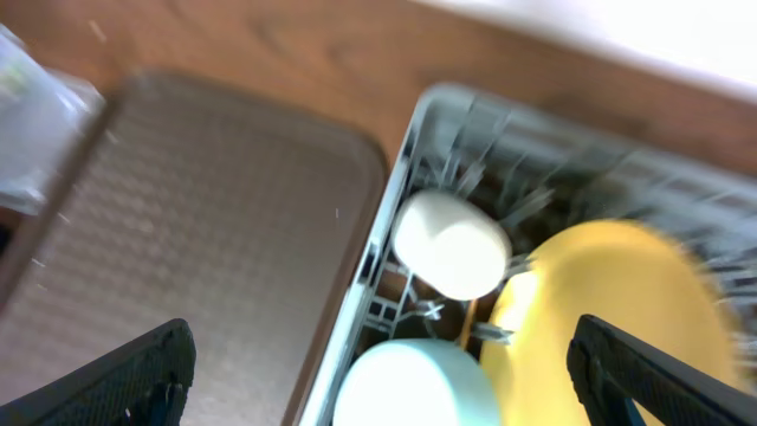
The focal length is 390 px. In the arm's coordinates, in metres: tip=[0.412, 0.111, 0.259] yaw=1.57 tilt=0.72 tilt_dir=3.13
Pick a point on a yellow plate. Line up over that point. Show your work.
Yellow plate: pixel (613, 272)
Where the gripper would land: (372, 333)
Gap right in the picture ≈ 0.163 m
Gap up in the picture ≈ 0.041 m
Picture right, in the arm's axes = (cos(yaw), sin(yaw)) = (cos(1.57), sin(1.57)) = (0.001, 1.000)
Picture up, in the arm's axes = (-sin(yaw), cos(yaw)) = (-1.000, 0.001)
Move = gap right * picture right + gap up * picture up = 0.163 * (0.001, 1.000) + 0.041 * (-1.000, 0.001) = (-0.041, 0.163) m
Goal = tip + move = (0.412, 0.111) + (-0.041, 0.163) = (0.371, 0.274) m
Length of the move = sqrt((-0.041)^2 + 0.163^2) = 0.168 m
Lined up to begin with (within 0.02 m)? 0.168 >= 0.02, so no
